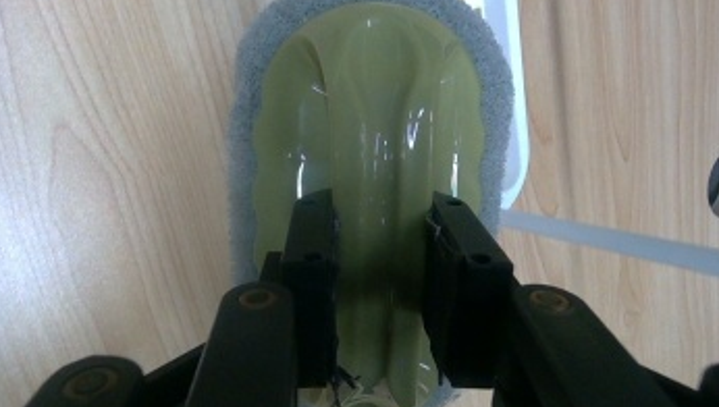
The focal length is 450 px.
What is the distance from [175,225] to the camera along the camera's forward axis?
173 millimetres

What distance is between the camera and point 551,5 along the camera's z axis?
240 millimetres

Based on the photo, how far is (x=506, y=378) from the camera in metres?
0.08

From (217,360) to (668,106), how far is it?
0.32 metres

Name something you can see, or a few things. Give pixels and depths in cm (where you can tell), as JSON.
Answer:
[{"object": "white slotted rack", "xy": [495, 23]}, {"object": "pale wood-grain table", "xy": [48, 169], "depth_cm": 15.2}]

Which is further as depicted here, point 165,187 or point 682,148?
point 682,148

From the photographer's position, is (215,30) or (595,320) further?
(215,30)

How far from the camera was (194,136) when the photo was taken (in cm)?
17.2

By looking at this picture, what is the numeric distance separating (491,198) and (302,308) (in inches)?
2.90

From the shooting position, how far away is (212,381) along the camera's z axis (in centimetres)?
5.3

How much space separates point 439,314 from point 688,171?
30.4 centimetres

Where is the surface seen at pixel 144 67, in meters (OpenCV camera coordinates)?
(-0.079, -0.050, 0.161)

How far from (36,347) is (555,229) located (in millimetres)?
195

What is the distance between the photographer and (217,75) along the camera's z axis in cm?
17.3

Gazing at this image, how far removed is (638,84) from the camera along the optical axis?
0.905ft

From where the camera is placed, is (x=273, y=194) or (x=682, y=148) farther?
(x=682, y=148)

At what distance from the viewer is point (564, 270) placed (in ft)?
0.90

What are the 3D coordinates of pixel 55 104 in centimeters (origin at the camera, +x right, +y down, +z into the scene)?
(-10.6, -3.4, 15.0)
